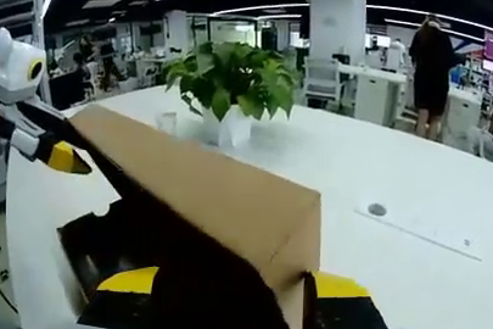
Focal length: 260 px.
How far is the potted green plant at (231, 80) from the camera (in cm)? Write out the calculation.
Physical size: about 22.7 cm
Opposite edges: (207, 43), (254, 117)
Apparent size = sqrt((254 - 207)^2 + (117 - 43)^2) = 88 px
Depth = focal length * physical size / apparent size = 260 * 22.7 / 88 = 67.1 cm
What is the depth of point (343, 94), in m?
3.210
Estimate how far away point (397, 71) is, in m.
4.268
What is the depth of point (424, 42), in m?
1.843
